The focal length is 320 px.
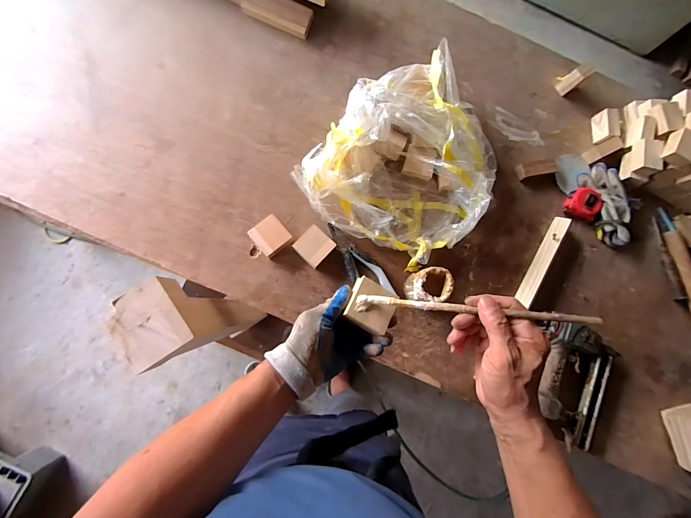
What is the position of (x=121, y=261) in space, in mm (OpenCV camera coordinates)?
(-937, 11, 1319)

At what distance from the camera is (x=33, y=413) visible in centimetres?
119.5

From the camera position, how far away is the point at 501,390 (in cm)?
32.6

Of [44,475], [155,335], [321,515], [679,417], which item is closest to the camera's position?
[321,515]

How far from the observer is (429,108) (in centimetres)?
58.4

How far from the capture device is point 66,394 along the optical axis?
1199 millimetres

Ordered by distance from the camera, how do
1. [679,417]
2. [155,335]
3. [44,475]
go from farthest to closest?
[44,475], [679,417], [155,335]

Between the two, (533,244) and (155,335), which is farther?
(533,244)

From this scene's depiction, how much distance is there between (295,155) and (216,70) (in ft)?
0.807

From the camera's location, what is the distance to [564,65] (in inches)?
28.89

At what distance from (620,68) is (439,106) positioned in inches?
61.15

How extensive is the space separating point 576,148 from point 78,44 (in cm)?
109.2

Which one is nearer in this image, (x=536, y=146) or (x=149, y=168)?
(x=149, y=168)

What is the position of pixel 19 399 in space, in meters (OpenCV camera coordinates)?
(-1.237, 0.534, 1.196)

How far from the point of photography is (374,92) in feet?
1.865

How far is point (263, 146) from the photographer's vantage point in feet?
2.118

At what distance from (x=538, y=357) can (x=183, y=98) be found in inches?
30.02

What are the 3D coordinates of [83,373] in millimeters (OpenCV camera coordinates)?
(-1022, 448, 1230)

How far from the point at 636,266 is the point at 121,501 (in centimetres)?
93.9

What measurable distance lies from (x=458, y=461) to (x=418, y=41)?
4.738ft

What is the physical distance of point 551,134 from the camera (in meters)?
0.703

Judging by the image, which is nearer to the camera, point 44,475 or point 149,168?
point 149,168

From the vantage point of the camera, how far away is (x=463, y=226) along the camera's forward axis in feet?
1.909
